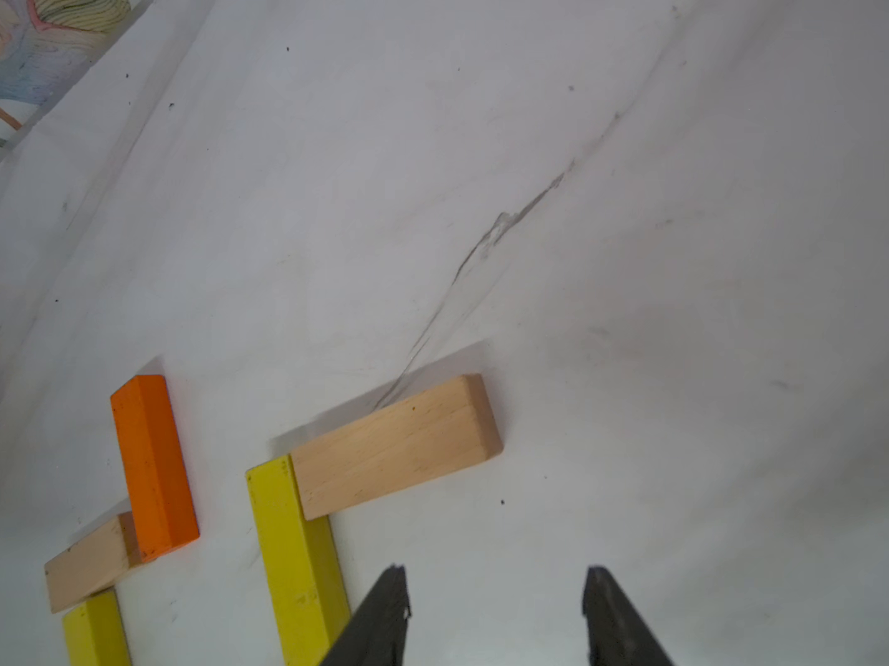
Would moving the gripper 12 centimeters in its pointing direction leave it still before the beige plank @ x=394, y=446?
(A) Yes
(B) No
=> B
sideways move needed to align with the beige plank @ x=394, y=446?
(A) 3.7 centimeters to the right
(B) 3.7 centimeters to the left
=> B
